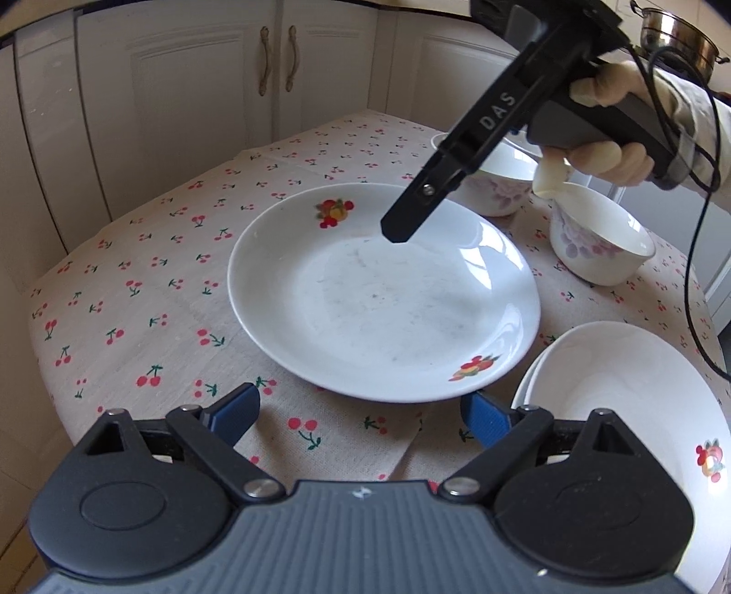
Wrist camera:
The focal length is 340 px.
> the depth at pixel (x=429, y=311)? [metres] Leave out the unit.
0.209
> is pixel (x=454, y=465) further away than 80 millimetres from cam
yes
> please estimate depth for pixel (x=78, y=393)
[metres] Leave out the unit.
0.140
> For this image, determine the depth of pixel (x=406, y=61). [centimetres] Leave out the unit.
72.8
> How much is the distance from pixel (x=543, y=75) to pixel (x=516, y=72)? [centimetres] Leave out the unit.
1.4
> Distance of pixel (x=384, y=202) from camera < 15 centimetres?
no
